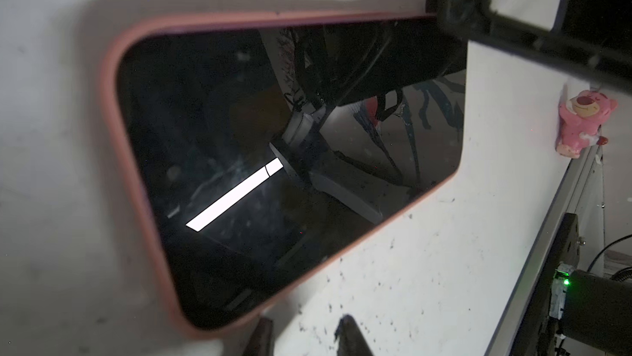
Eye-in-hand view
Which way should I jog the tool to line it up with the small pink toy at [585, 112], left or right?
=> Right, as far as I can tell.
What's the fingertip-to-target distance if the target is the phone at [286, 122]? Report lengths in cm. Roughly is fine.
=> The gap is 6 cm.
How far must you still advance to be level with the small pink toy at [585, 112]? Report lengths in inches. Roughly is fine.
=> That'd be 9 in.
